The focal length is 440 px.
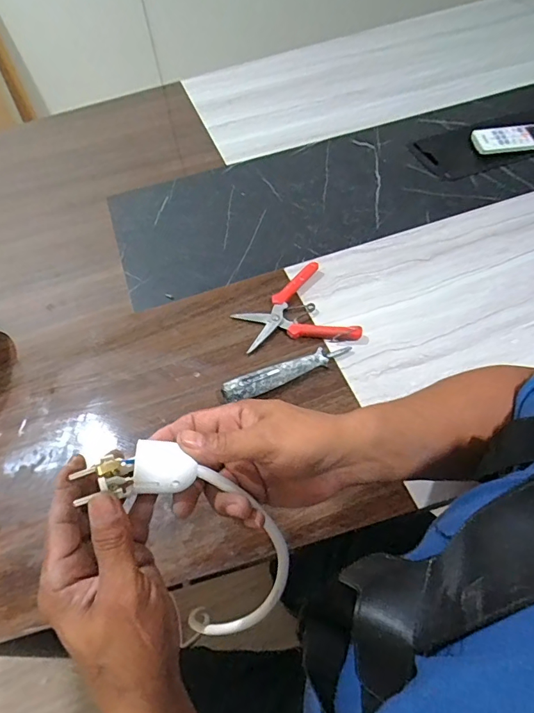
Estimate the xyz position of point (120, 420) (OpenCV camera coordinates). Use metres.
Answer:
(-0.177, 0.077, 0.534)

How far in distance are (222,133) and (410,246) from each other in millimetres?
502

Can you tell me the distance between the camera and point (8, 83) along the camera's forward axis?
6.860ft

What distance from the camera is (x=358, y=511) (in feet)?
1.49

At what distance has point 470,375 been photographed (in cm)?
40.2

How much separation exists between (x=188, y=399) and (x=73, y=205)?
1.630 ft

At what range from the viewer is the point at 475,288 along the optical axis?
2.018 ft

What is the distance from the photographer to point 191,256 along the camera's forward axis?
2.293 ft

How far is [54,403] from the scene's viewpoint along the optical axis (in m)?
0.56

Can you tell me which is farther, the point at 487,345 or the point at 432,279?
the point at 432,279

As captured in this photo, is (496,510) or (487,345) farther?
(487,345)

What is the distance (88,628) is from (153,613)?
37 mm

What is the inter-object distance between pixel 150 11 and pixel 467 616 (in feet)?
8.93

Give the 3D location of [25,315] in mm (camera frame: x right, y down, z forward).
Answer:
(-355, -60, 650)

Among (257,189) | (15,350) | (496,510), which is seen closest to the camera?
(496,510)

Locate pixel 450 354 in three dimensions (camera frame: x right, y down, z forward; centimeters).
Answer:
(22.9, -0.2, 55.2)

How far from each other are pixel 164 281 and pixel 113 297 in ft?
0.26

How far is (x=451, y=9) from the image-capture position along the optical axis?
995 mm

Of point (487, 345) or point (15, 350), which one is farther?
point (15, 350)

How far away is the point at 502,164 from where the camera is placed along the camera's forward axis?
0.76m

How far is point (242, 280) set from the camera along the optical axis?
2.168 ft

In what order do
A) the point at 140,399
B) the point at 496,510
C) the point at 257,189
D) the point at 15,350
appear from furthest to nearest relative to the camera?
the point at 257,189, the point at 15,350, the point at 140,399, the point at 496,510

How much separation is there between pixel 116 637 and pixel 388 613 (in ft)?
0.54
